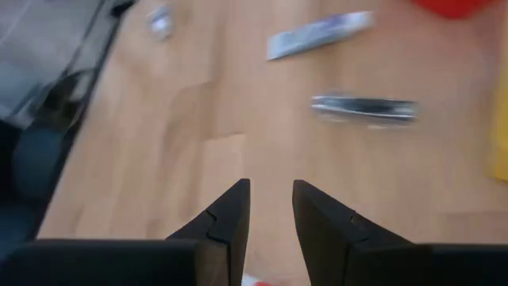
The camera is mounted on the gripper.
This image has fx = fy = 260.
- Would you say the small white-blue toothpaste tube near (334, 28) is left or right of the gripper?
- Right, judging by the image.
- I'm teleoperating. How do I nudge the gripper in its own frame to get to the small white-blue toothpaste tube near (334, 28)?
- It's 6.8cm right, 7.3cm up and 17.3cm forward in the gripper's frame.
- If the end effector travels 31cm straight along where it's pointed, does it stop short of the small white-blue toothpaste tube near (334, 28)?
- No
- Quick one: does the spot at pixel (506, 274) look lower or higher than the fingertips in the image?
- The spot at pixel (506, 274) is lower in the image.
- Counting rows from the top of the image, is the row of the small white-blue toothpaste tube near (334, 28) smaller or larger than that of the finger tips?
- The row number is smaller for the small white-blue toothpaste tube near (334, 28).
